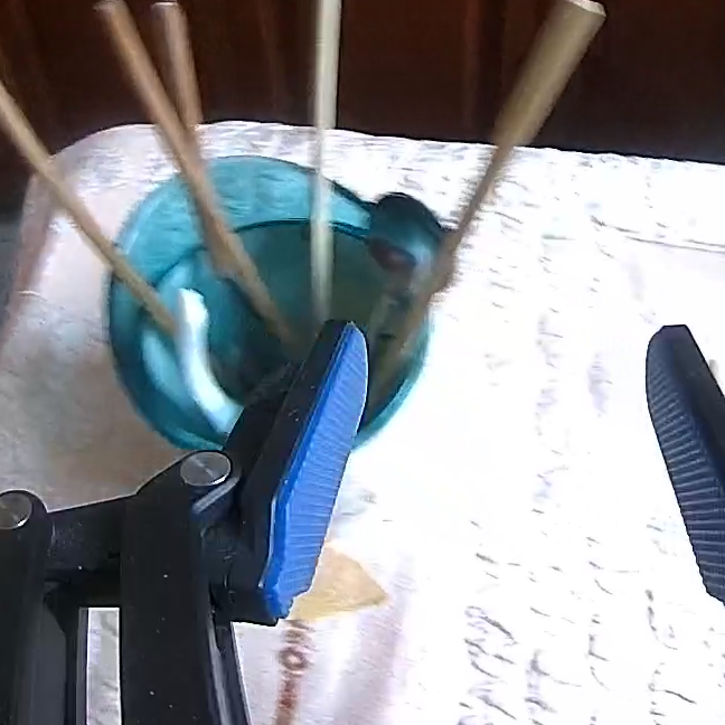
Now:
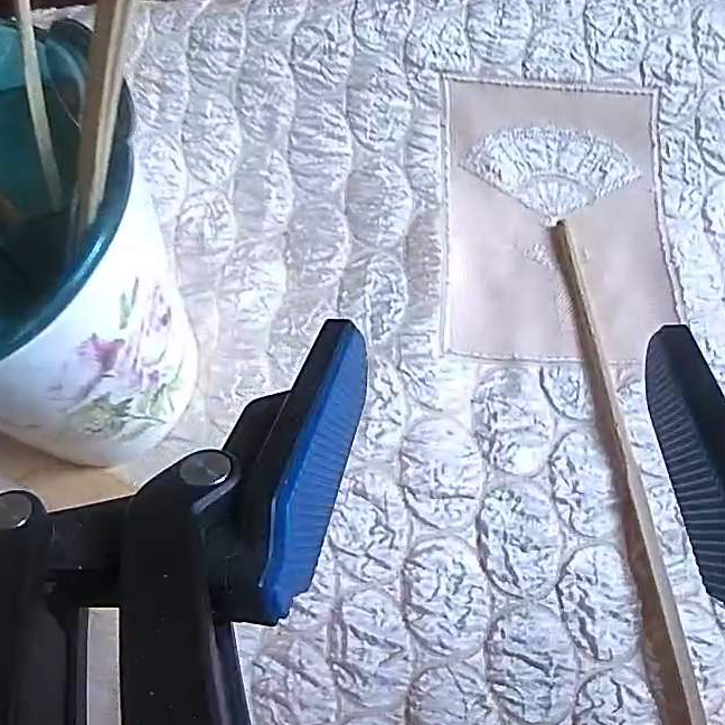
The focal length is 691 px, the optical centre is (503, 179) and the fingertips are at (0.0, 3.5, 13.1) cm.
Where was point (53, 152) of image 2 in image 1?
[327, 284]
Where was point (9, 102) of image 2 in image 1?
[288, 231]
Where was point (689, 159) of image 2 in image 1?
out of view
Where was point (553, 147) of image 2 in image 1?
[706, 303]
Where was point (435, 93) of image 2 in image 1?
[615, 248]
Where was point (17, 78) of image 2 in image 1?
[299, 213]
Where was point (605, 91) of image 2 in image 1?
out of view
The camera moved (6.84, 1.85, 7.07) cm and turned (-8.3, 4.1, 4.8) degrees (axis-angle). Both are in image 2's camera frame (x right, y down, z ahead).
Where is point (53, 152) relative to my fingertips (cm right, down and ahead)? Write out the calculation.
Match in image 1: (327, 284)
Lens distortion: too large to triangulate
Depth by eye ≈ 20.8 cm
Right of the camera ≈ -16.1 cm
Down from the camera ≈ -1.0 cm
From the fingertips = (right, down, depth) - fingertips = (-16.1, -1.0, 20.8) - (0.0, 3.5, 13.1) = (-16.1, -4.5, 7.7) cm
If I closed now, would that point be between the fingertips? no
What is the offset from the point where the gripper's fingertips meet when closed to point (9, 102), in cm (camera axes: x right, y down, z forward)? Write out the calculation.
Match in image 1: (288, 231)
Lens distortion: too large to triangulate
Depth by eye ≈ 20.3 cm
Right of the camera ≈ -18.0 cm
Down from the camera ≈ -2.8 cm
From the fingertips = (right, down, depth) - fingertips = (-18.0, -2.8, 20.3) - (0.0, 3.5, 13.1) = (-18.0, -6.3, 7.2) cm
If I closed now, would that point be between the fingertips? no
